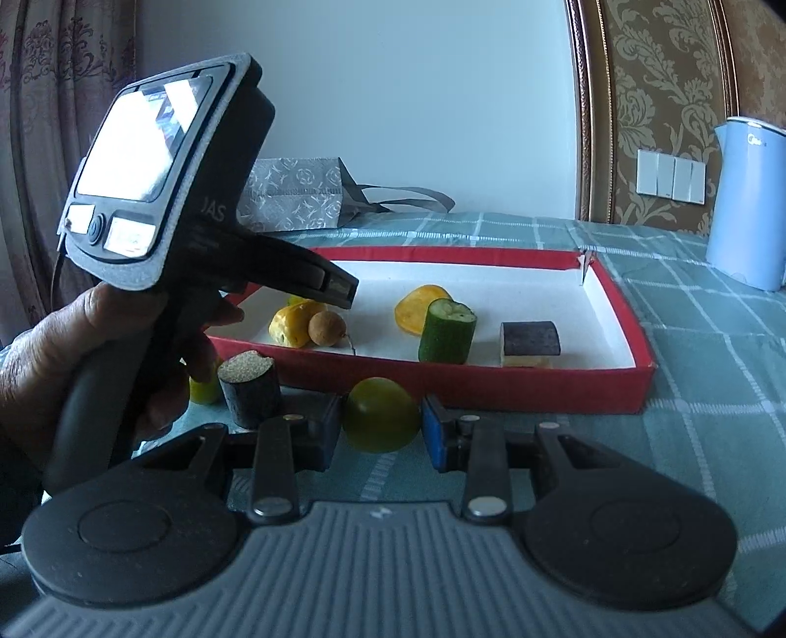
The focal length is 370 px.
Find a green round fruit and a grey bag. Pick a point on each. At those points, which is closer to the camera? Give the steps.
Green round fruit: pixel (380, 412), depth ~ 13.2 cm
Grey bag: pixel (288, 193), depth ~ 57.7 cm
Depths: 13.2 < 57.7
Closer: green round fruit
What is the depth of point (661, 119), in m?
0.48
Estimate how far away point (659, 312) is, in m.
0.27
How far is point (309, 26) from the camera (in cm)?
68.2
